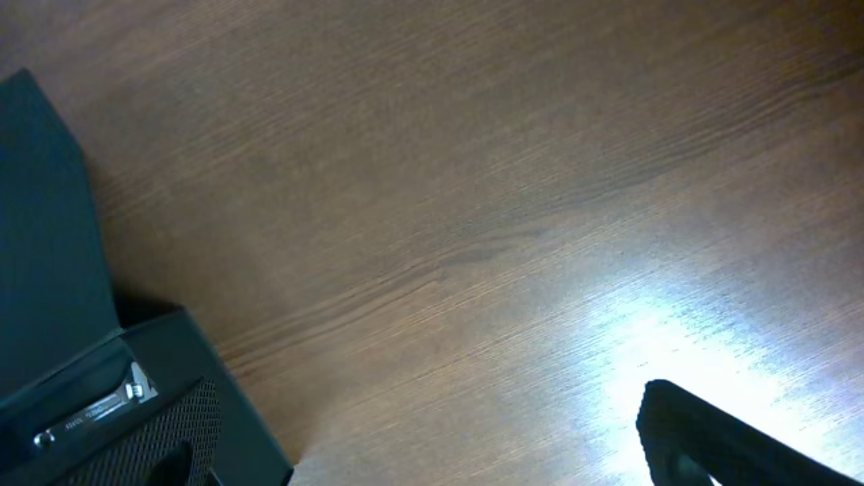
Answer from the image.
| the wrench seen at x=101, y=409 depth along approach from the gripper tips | 8.8 in. |
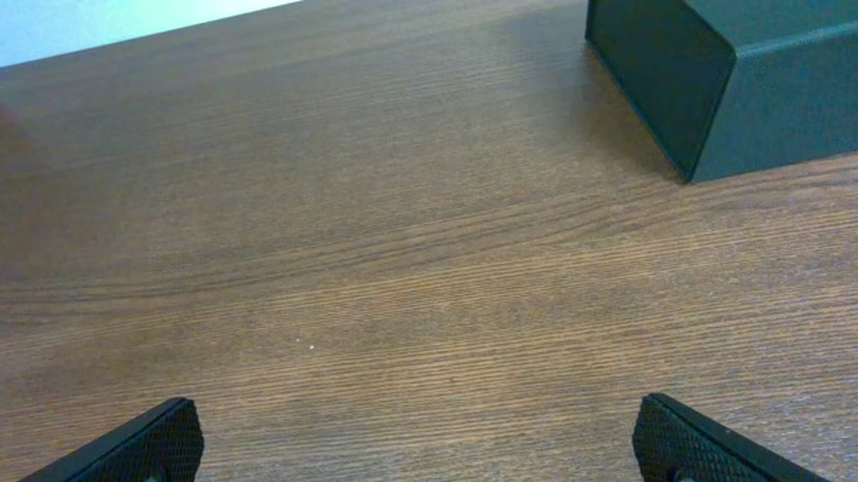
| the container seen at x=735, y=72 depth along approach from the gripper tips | 6.3 in. |
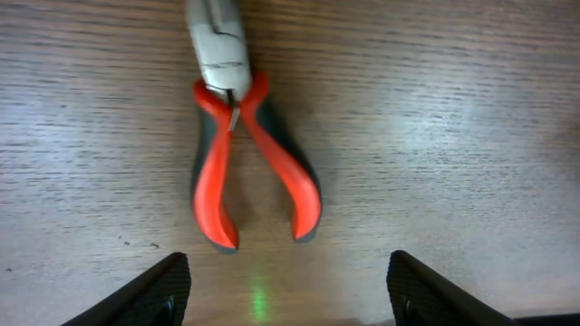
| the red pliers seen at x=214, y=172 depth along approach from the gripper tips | 0.6 in. |
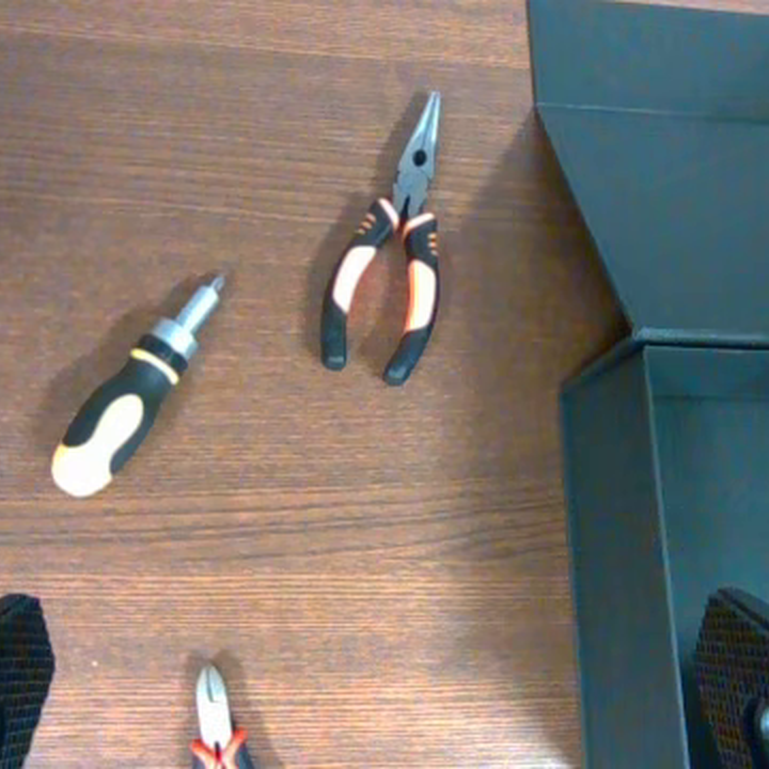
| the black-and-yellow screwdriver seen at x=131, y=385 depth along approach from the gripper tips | 7.8 in. |
